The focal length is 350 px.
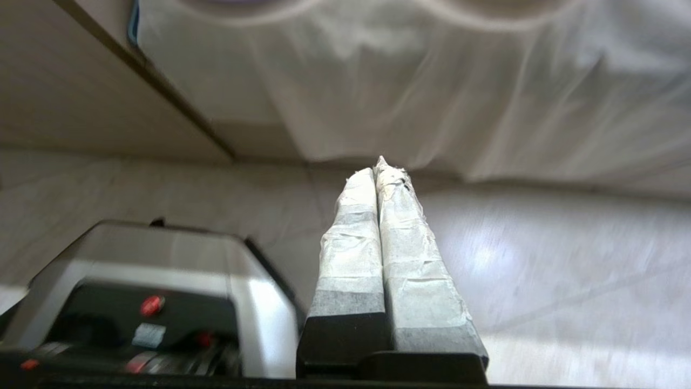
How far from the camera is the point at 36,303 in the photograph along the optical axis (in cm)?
55.3

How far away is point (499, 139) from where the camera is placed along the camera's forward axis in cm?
48.9

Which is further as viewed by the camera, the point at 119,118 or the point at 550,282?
the point at 550,282

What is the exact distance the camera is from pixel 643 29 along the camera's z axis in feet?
1.166

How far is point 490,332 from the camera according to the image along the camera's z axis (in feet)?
2.405

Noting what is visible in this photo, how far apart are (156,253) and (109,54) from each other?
313mm

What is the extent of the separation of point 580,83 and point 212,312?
1.918ft

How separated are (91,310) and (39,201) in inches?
19.03

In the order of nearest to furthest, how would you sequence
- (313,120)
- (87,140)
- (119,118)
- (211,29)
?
(211,29) → (313,120) → (119,118) → (87,140)

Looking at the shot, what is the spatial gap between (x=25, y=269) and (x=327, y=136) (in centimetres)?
85.8

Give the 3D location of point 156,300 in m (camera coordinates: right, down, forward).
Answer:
(-0.303, 0.166, 0.549)

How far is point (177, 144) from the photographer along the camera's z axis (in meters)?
0.667

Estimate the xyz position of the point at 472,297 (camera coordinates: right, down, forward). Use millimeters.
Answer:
(270, 220, 747)

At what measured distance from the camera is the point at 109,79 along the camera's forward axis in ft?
1.394

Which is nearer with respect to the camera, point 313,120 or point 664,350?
point 313,120

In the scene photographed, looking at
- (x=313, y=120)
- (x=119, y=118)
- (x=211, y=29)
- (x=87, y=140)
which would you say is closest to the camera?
(x=211, y=29)

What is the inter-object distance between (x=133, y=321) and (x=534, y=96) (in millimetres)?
661

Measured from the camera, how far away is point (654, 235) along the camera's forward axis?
2.486 ft

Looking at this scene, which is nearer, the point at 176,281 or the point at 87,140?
the point at 176,281

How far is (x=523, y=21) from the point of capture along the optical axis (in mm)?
345

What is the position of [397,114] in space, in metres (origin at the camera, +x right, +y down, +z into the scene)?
(0.066, -0.105, 0.452)

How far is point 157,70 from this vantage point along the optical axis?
423 mm

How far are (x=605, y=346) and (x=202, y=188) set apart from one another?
95.0cm
